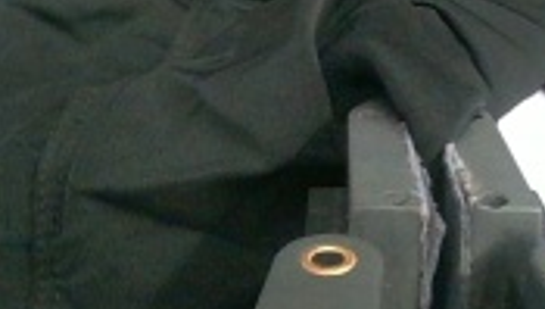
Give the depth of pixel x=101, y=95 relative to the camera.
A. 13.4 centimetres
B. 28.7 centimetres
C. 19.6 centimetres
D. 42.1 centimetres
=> C.
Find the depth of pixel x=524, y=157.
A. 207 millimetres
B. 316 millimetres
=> A.
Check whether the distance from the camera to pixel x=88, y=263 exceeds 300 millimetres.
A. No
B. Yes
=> A.
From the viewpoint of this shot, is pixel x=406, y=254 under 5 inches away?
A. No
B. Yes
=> B.
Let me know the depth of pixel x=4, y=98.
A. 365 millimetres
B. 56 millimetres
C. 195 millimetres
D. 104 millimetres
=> C.
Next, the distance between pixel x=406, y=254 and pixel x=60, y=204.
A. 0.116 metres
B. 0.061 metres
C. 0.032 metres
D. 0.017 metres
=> A.
